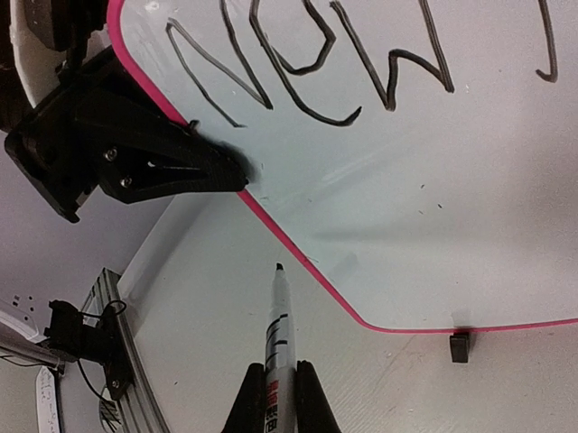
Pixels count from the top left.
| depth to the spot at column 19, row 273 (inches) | 19.2 |
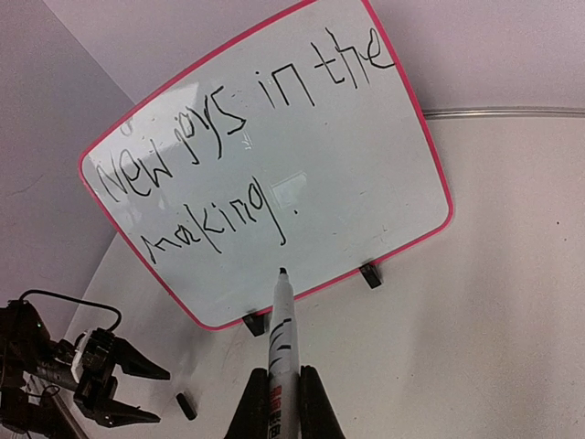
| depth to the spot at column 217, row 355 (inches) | 15.8 |
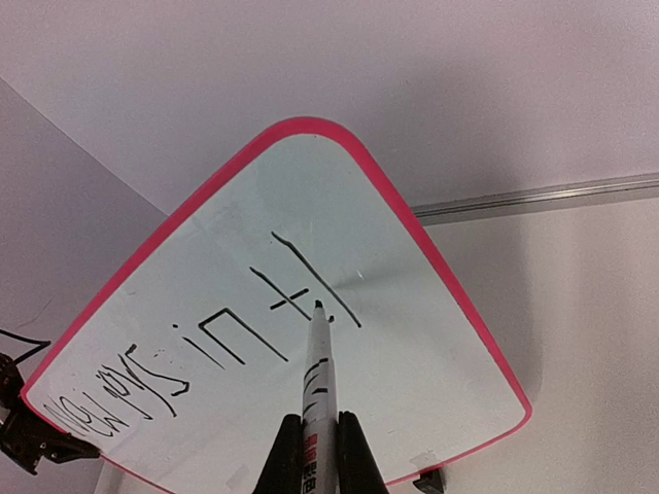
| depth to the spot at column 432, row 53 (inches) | 11.4 |
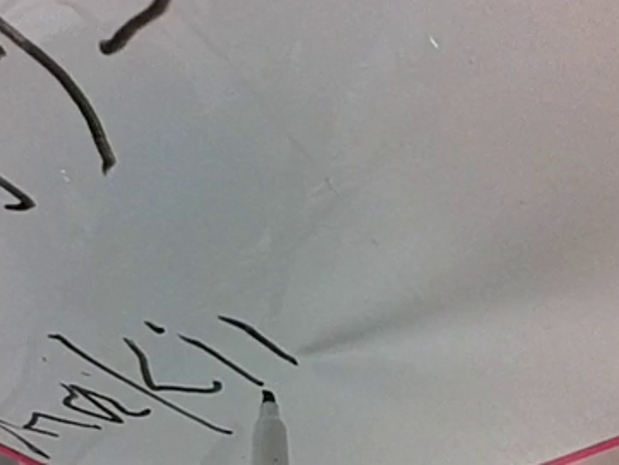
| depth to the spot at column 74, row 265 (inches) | 5.2 |
